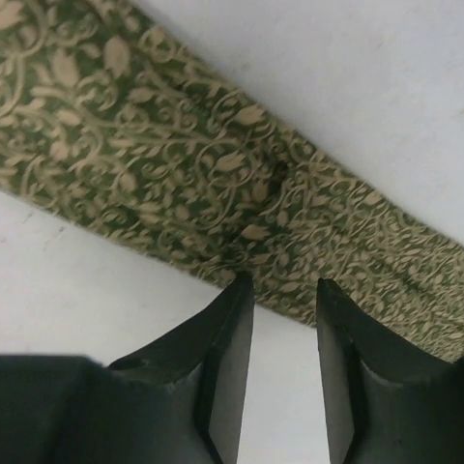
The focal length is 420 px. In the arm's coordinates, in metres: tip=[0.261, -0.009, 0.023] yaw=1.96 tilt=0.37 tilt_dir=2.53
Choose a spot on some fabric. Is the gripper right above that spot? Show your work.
Fabric: pixel (45, 91)
Where the gripper would land: (271, 257)
Gap right in the picture ≈ -0.056 m
Gap up in the picture ≈ 0.071 m
Picture right, in the arm's axes = (cos(yaw), sin(yaw)) = (cos(1.96), sin(1.96)) = (-0.379, 0.925)
Picture up, in the arm's axes = (-sin(yaw), cos(yaw)) = (-0.925, -0.379)
Move = gap right × picture right + gap up × picture up = -0.056 × (-0.379, 0.925) + 0.071 × (-0.925, -0.379) = (-0.044, -0.079) m
New position = tip + move = (0.261, -0.009) + (-0.044, -0.079) = (0.217, -0.088) m
Distance to move = √((-0.044)² + (-0.079)²) = 0.090 m
Lined up (within 0.02 m)? 0.090 ≥ 0.02, so no
